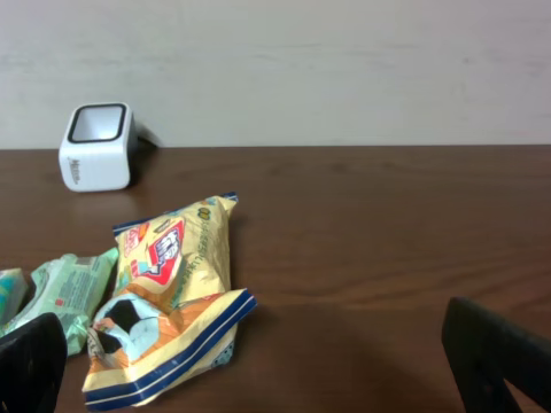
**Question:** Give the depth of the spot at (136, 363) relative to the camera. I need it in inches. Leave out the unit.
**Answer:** 8.8

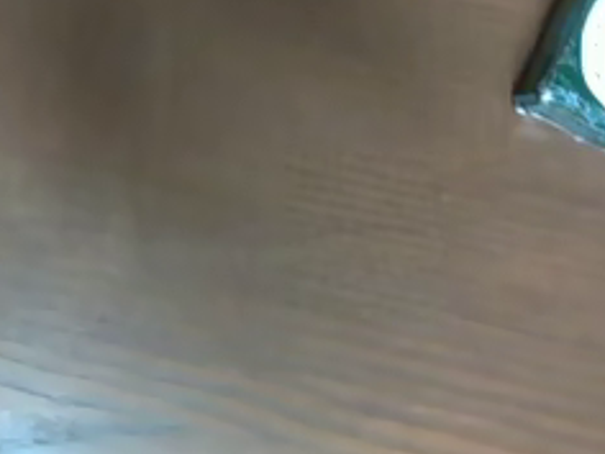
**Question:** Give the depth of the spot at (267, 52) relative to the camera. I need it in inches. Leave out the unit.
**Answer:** 12.1

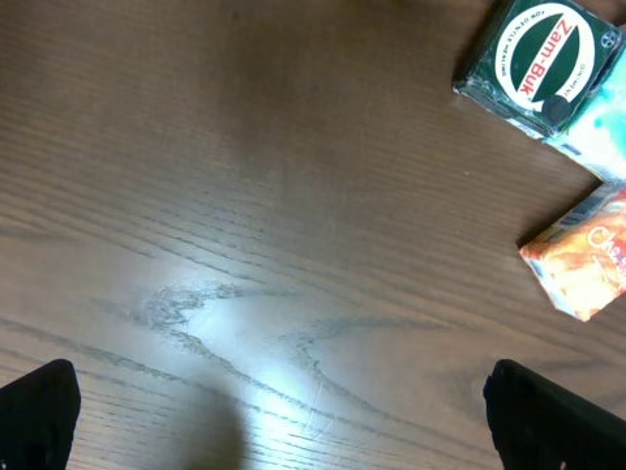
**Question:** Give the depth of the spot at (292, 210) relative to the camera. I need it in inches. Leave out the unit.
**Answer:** 10.2

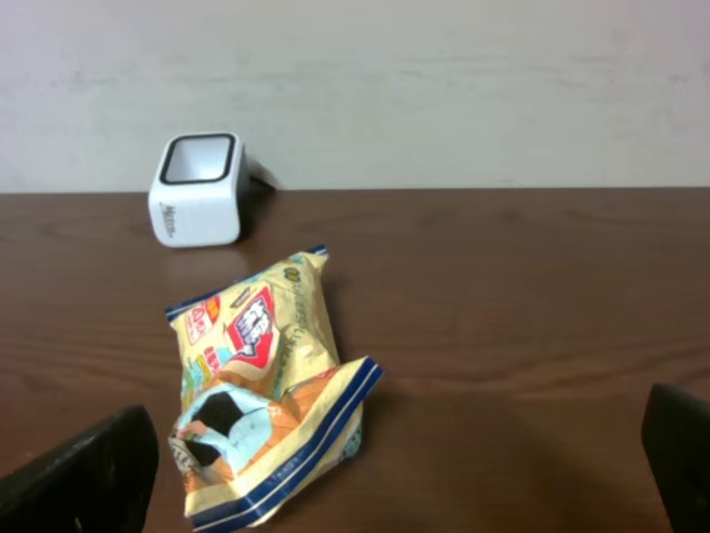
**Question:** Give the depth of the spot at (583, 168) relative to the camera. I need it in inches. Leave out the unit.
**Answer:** 21.5

